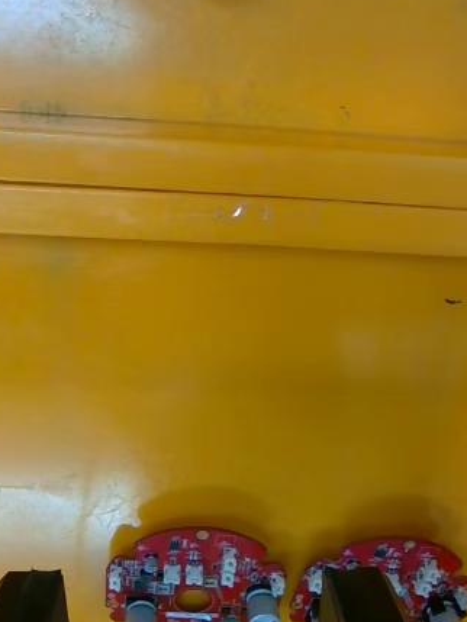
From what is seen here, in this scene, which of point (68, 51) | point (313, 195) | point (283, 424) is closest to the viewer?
point (313, 195)

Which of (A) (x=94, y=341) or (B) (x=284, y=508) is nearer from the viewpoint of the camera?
(A) (x=94, y=341)

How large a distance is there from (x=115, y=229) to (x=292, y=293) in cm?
10.2

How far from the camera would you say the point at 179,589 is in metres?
0.287

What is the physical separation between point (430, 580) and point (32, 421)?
0.705 ft

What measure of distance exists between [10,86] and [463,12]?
0.177 m

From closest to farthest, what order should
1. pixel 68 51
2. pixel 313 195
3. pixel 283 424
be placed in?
pixel 313 195, pixel 68 51, pixel 283 424

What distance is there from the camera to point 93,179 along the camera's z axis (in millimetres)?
168

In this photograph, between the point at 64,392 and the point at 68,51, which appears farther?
the point at 64,392

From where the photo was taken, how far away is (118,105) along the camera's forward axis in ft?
0.730

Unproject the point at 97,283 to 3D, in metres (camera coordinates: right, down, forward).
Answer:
(-0.058, -0.012, 0.243)

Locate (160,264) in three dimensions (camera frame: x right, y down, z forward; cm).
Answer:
(-3.1, -2.0, 24.3)

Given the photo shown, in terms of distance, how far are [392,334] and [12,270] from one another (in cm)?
17.1

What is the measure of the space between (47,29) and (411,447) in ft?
0.807

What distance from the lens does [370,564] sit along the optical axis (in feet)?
0.951

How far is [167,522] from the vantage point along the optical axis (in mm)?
285

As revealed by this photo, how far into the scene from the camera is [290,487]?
0.937ft

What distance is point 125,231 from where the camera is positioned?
174mm

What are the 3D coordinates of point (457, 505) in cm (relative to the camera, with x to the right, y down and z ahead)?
(11.5, 10.0, 29.9)

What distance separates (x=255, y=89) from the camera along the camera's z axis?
0.741 feet

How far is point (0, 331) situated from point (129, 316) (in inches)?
2.26

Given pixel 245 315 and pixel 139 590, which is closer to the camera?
pixel 245 315

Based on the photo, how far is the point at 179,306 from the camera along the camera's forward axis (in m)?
0.250
